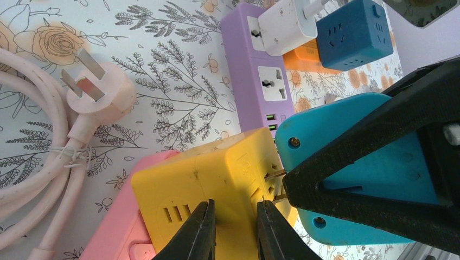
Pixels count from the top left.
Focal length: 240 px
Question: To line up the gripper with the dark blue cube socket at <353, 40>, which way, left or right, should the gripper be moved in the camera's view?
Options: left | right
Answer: right

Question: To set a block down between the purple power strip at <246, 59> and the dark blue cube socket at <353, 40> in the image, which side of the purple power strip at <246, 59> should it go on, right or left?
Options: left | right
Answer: right

